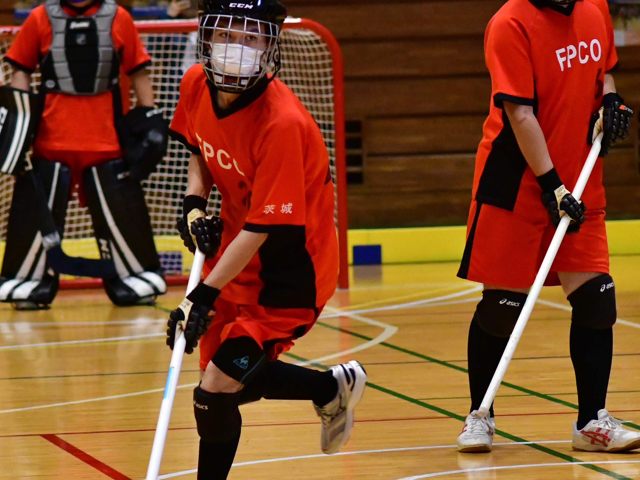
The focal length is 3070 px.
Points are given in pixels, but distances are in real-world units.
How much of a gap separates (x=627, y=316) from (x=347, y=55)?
6.93m

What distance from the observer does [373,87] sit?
21971 millimetres

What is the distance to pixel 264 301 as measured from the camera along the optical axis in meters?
7.75

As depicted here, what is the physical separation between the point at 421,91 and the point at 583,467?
13.1m

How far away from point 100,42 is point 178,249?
3.25m

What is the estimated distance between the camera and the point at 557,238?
361 inches

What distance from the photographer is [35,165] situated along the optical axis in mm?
16545

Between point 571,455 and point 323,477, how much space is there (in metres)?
0.88

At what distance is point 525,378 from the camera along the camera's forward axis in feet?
39.5

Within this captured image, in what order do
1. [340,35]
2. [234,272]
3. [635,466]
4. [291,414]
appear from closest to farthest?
1. [234,272]
2. [635,466]
3. [291,414]
4. [340,35]

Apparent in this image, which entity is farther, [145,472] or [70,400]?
[70,400]

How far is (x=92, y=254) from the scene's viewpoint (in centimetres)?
1947

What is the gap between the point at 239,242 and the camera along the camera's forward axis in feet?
24.5

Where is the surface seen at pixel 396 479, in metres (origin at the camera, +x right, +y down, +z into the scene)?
(0.22, 0.69, 8.78)

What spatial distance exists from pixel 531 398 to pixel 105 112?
5799 mm

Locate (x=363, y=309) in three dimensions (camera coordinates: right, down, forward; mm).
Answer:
(228, 367, 16161)

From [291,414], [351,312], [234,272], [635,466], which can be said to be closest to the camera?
[234,272]

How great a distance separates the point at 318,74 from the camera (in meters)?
19.6

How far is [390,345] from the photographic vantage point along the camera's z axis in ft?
45.1

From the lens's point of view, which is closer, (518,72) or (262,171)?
(262,171)

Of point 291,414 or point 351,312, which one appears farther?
point 351,312

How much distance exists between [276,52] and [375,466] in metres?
1.78

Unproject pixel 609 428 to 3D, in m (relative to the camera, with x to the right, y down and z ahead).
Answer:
(0.88, 0.57, 9.28)
